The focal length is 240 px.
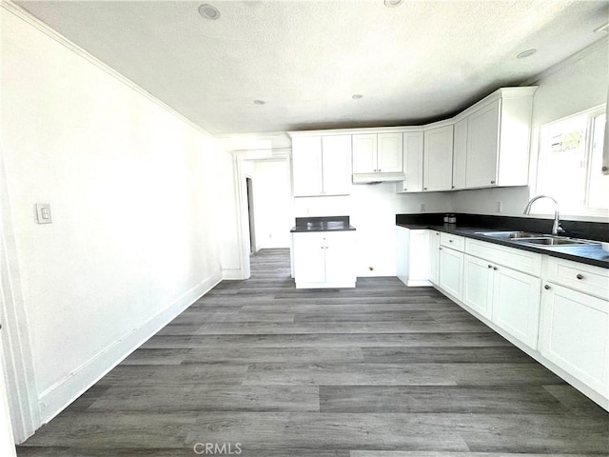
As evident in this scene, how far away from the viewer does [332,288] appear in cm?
369

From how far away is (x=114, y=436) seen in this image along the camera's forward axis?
1391mm

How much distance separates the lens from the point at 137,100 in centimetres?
237

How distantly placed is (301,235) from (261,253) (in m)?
3.04

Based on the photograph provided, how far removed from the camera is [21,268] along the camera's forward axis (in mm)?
1397

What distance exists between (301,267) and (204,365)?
6.25 feet

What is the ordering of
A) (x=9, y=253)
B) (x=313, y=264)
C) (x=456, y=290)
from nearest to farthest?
(x=9, y=253) → (x=456, y=290) → (x=313, y=264)

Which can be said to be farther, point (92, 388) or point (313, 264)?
point (313, 264)

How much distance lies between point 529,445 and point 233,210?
13.2 ft

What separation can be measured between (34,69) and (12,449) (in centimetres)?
200

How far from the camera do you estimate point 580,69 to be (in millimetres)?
2064

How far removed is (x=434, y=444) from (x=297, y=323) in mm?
1562

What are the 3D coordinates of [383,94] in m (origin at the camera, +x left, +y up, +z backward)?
(-0.88, 1.50, -2.70)

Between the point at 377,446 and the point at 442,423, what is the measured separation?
43 cm

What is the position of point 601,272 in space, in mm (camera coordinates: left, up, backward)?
(-1706, -254, -1384)

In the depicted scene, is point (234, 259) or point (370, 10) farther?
point (234, 259)

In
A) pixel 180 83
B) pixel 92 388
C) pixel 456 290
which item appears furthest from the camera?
pixel 456 290

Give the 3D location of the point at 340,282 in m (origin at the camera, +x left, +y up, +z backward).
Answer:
(-0.54, -0.81, -3.65)

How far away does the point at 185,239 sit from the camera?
315 centimetres

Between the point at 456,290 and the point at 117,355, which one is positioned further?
the point at 456,290

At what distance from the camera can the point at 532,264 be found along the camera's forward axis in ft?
6.07

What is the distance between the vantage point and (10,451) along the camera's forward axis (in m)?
0.86

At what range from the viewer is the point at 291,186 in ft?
13.4
